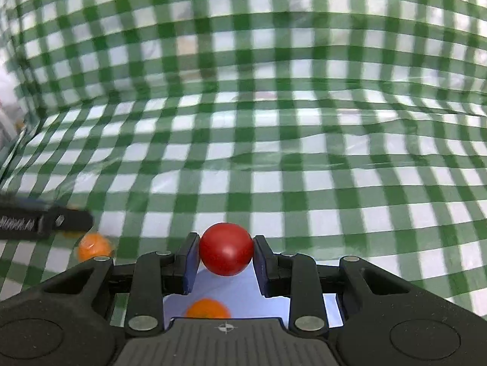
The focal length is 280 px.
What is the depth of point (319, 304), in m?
0.065
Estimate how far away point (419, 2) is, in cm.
31.3
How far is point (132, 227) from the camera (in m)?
0.309
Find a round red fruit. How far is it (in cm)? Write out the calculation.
Pixel: (226, 248)
Edges: (226, 223), (226, 276)
Size in pixels = 276 - 223 = 53 px
Actual size ≈ 2.6 cm
Distance from the camera = focal length × actual size / size in pixels = 280 × 2.6 / 53 = 13.7 cm
